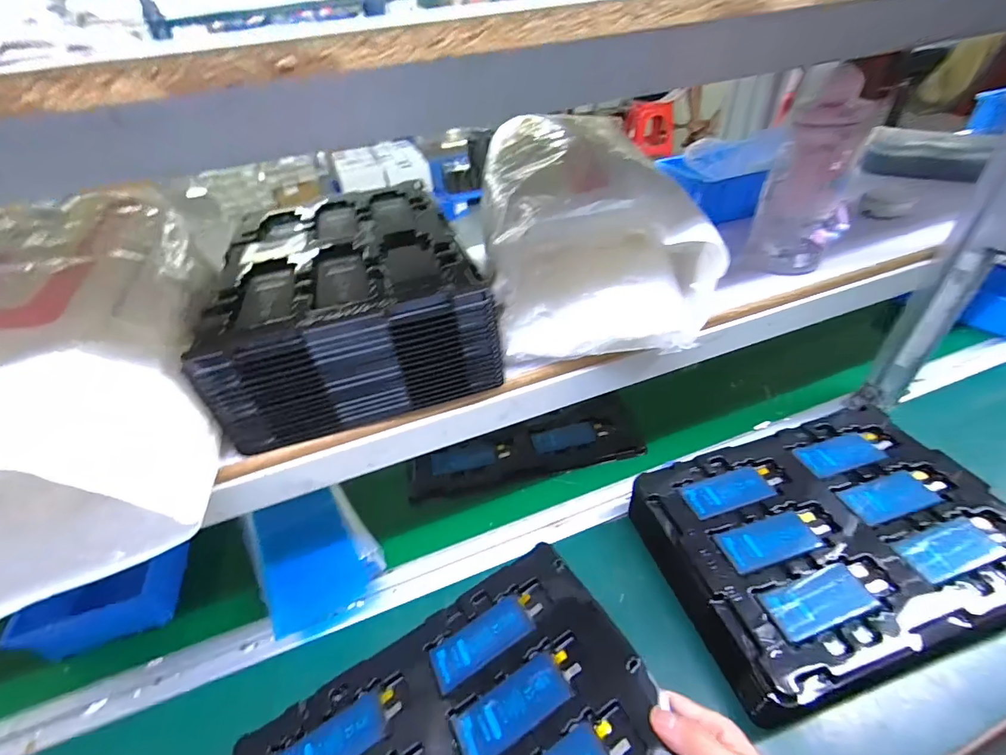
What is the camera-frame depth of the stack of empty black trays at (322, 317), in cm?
47.8
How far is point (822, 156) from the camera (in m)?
0.443
